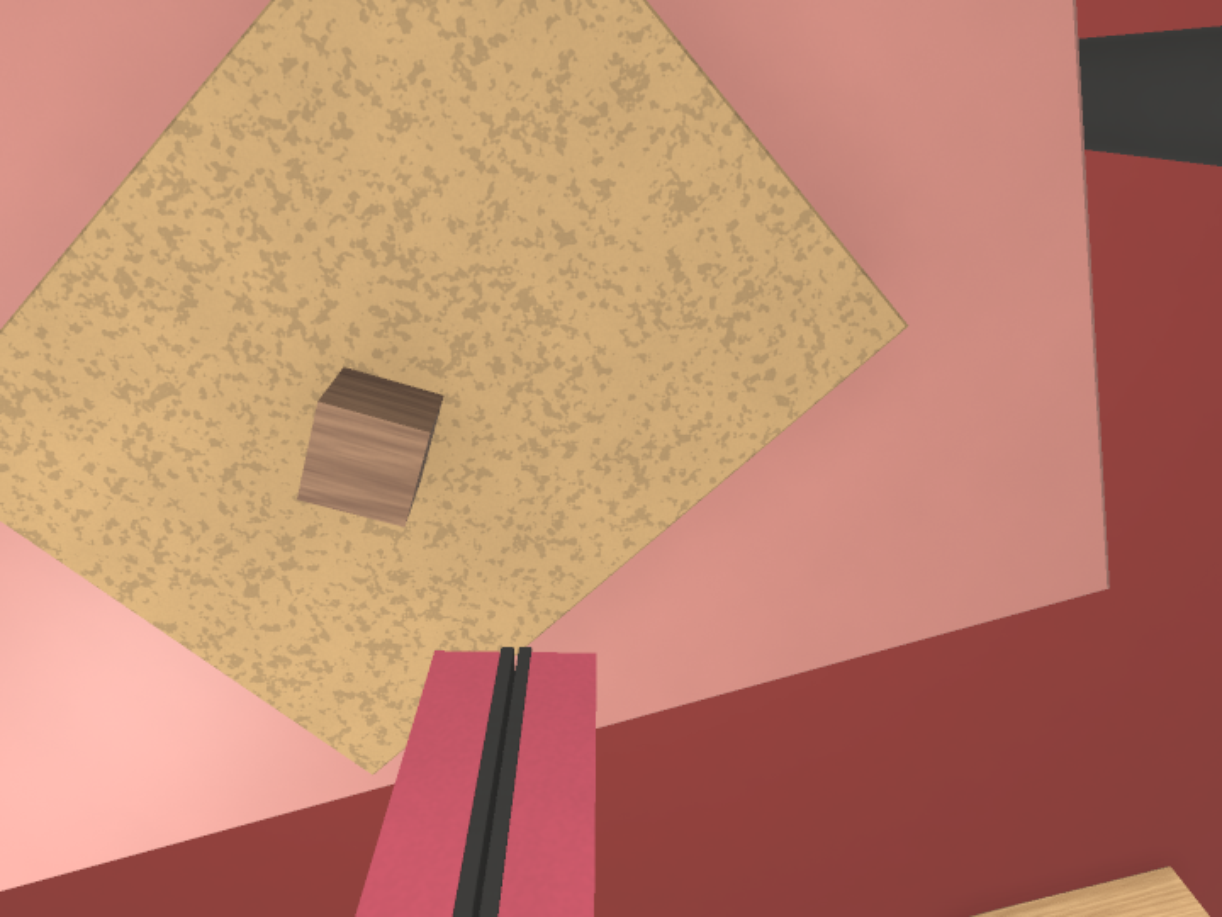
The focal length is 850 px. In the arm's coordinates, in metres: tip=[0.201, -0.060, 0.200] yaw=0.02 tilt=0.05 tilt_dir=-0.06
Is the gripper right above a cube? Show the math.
Cube: pixel (369, 447)
Where the gripper would land: (536, 412)
Gap right in the image ≈ -0.038 m
Gap up in the image ≈ 0.001 m
Image right, in the arm's axes = (cos(yaw), sin(yaw)) = (cos(0.02), sin(0.02)) = (1.000, 0.020)
Image up, in the arm's axes = (-sin(yaw), cos(yaw)) = (-0.020, 1.000)
Move = gap right × image right + gap up × image up = -0.038 × (1.000, 0.020) + 0.001 × (-0.020, 1.000) = (-0.038, 0.000) m
New position = tip + move = (0.201, -0.060) + (-0.038, 0.000) = (0.163, -0.060) m
Distance to move = √((-0.038)² + 0.000²) = 0.038 m
Lined up (within 0.02 m)? 0.038 ≥ 0.02, so no
